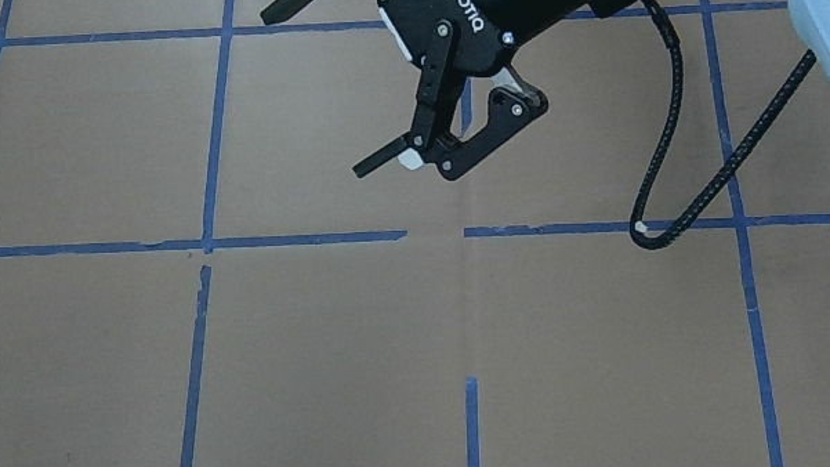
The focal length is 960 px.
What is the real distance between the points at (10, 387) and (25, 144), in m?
0.249
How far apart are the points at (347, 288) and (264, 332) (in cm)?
8.3
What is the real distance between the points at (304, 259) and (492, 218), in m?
0.176
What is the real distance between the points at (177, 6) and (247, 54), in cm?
9.9
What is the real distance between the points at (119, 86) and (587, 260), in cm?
50.2
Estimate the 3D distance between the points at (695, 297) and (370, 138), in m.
0.339
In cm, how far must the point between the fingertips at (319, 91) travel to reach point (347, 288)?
37.8
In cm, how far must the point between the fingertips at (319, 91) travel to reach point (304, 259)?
38.5
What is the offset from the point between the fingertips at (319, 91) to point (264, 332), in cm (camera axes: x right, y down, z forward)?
-9.5, 15.7, 34.5
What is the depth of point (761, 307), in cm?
83.9
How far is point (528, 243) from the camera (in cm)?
87.4
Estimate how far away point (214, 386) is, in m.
0.835
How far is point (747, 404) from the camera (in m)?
0.806
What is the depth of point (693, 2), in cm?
98.0
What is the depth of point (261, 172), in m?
0.922
